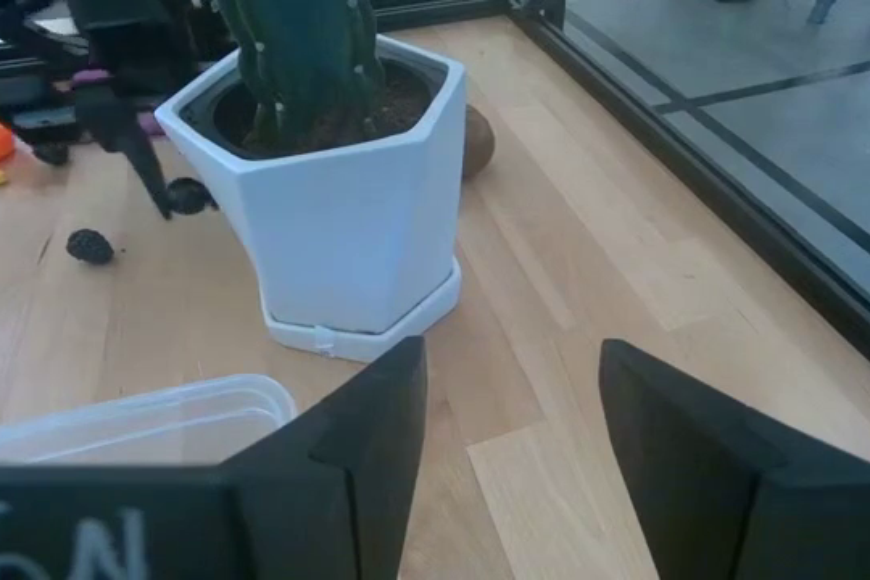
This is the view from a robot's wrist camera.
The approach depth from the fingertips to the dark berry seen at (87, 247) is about 24.1 centimeters.
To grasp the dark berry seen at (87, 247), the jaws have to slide left.
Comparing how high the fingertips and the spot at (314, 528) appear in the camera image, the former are higher.
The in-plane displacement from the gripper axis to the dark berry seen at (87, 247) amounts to 26.0 centimeters to the left and 4.1 centimeters down.
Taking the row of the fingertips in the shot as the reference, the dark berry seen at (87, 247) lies above it.
